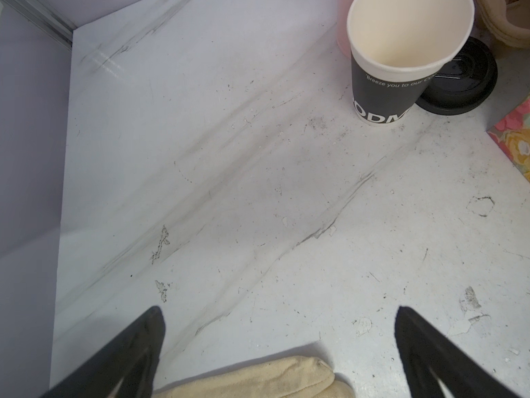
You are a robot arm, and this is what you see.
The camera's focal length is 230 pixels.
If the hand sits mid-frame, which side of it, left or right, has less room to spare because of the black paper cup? right
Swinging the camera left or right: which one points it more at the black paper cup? right
